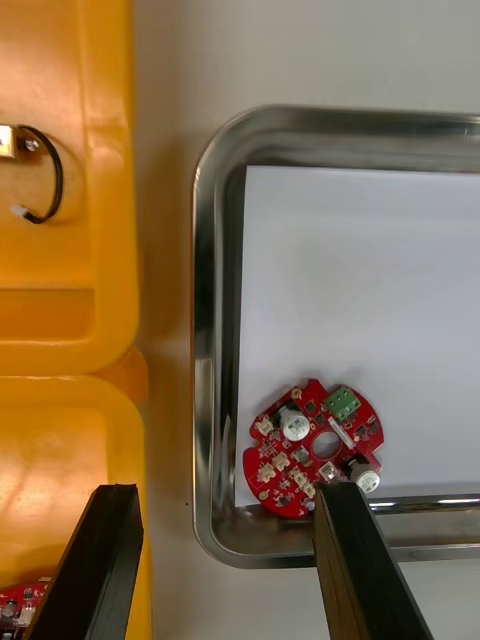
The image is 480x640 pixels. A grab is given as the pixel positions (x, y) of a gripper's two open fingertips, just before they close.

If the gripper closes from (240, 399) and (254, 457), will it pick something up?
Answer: No

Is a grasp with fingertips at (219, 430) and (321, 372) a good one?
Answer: No

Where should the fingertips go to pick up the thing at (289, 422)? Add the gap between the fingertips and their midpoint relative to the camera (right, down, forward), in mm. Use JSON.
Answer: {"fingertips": [[266, 399], [297, 447]], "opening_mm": 37, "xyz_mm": [30, 66, 229]}

